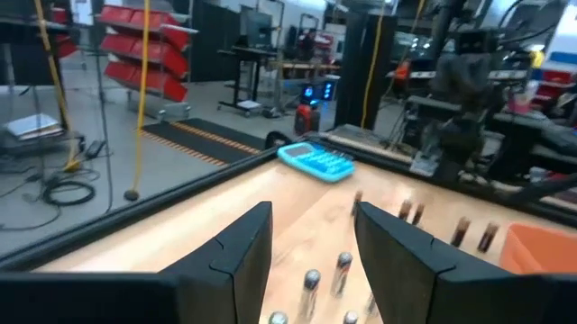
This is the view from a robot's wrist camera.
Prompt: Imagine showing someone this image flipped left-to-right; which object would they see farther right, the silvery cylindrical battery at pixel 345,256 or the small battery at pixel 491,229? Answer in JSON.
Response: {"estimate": "the silvery cylindrical battery"}

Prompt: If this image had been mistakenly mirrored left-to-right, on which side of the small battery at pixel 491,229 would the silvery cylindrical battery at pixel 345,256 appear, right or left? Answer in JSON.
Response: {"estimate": "right"}

